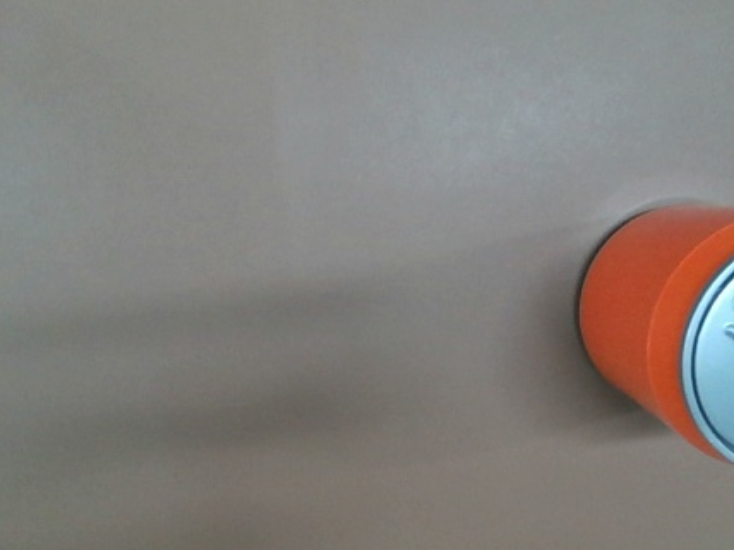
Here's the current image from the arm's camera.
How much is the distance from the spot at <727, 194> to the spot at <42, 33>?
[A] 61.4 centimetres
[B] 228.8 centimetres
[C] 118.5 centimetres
[A]
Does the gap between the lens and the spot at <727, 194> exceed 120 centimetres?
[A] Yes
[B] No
[B]
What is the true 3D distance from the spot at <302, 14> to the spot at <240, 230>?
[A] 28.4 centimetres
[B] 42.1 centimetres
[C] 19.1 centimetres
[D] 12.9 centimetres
[C]
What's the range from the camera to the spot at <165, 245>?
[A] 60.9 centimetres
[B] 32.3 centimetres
[A]
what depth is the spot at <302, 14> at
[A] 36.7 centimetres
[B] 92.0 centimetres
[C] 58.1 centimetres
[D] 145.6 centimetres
[C]
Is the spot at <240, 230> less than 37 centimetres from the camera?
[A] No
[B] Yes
[A]
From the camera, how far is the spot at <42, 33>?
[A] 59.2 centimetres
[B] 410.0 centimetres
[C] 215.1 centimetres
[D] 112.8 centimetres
[A]
